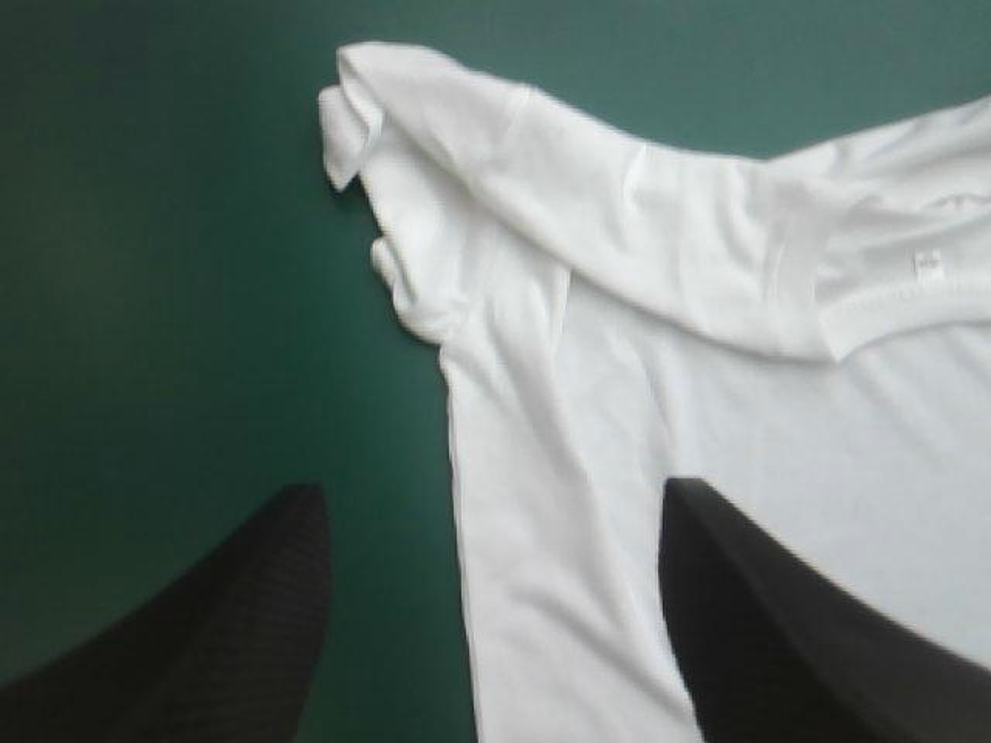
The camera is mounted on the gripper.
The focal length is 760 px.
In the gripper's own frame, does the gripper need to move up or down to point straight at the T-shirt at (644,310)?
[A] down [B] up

[A] down

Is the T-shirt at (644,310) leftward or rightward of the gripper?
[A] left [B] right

[B] right

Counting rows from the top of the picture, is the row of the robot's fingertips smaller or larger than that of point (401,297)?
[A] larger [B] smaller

[A] larger

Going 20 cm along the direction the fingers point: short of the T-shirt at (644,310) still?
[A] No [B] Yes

[B] Yes

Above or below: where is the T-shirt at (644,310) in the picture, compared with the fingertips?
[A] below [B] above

[B] above

